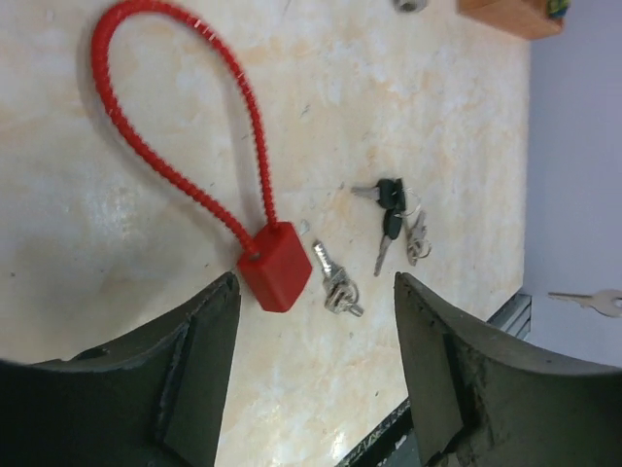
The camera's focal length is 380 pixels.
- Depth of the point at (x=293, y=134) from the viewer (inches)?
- 8.1 in.
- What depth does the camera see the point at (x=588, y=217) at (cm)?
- 64.8 cm.
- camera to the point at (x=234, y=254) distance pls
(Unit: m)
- 0.179 m.
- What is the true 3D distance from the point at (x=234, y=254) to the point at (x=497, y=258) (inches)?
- 18.2 in.
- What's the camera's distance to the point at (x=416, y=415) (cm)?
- 12.4 cm.
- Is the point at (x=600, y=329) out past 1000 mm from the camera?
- No.
